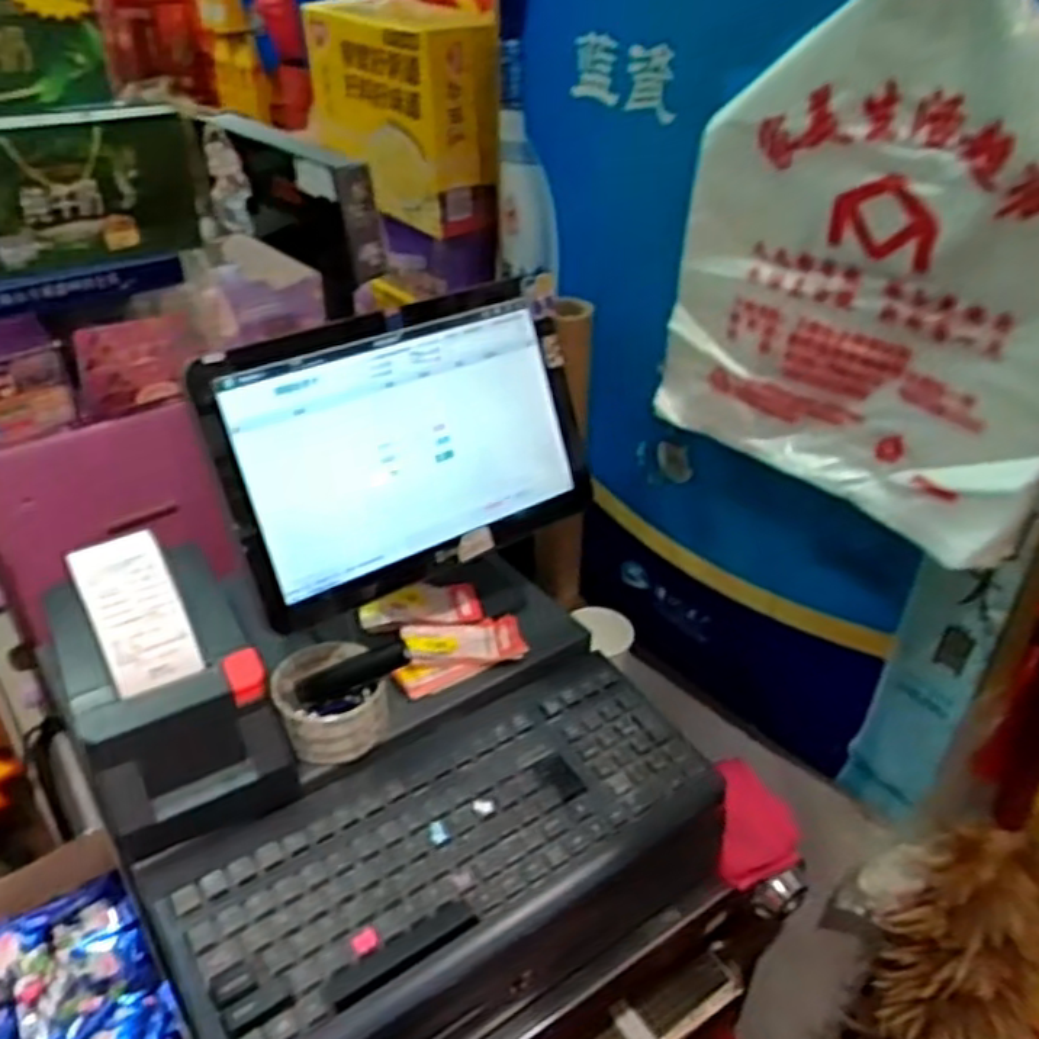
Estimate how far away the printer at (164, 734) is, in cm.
64.4
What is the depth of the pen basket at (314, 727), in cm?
68.3
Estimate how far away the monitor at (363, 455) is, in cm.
69.6
